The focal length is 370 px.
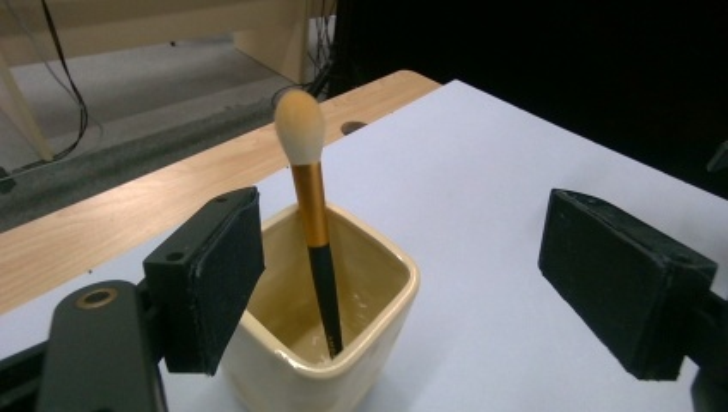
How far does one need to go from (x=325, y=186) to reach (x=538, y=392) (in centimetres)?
26.2

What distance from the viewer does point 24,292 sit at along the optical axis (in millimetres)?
276

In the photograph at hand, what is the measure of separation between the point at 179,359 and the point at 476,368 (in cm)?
25.4

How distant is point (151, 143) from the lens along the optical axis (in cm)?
147.8

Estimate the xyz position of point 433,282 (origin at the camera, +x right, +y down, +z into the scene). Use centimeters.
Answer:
(6.1, 6.7, 32.6)

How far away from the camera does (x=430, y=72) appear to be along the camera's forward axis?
128.3 centimetres

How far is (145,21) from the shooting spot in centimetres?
129.2

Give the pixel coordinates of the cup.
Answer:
[349,342]

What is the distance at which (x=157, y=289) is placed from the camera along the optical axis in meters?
0.07

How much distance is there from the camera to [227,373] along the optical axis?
0.21m

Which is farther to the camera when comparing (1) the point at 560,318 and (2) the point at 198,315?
(1) the point at 560,318

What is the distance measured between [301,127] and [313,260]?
73 millimetres

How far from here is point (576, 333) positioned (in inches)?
12.25

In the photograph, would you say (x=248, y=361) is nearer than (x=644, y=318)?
No

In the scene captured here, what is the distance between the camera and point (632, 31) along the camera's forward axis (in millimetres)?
812

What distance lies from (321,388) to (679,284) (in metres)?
0.13

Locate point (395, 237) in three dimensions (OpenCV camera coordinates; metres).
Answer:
(0.030, 0.030, 0.357)

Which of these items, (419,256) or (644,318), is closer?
(644,318)
